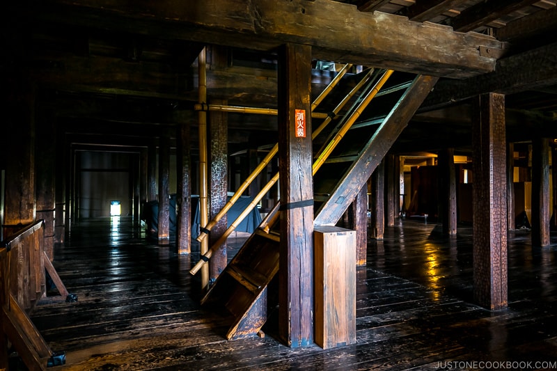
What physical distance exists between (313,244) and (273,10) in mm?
1849

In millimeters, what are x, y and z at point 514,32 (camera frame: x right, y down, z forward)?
(2262, -1470, 3656)

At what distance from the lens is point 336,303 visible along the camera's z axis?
311 cm

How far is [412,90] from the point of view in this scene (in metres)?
4.01

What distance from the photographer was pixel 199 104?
14.0 feet

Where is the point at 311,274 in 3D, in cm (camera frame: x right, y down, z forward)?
(27, 74, 315)

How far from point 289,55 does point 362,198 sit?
3.85 m

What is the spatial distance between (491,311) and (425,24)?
2.93 meters

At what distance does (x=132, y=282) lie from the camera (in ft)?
16.7

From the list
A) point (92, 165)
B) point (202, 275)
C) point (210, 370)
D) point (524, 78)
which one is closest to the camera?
point (210, 370)

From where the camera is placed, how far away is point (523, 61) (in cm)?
369

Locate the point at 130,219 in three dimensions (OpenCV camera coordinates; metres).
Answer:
(-5.70, 1.31, 14.67)

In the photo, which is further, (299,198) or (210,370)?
(299,198)

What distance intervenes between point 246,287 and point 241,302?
248 millimetres

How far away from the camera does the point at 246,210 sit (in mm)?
4305

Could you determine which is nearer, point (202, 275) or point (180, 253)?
point (202, 275)

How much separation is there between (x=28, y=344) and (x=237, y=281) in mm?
1919

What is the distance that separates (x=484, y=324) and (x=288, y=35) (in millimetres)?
3124

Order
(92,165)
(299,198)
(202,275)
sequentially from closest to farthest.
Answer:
1. (299,198)
2. (202,275)
3. (92,165)

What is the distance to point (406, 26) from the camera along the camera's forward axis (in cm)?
326

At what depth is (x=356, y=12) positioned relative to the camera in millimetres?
3076

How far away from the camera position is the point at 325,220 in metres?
3.58

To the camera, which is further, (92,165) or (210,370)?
(92,165)
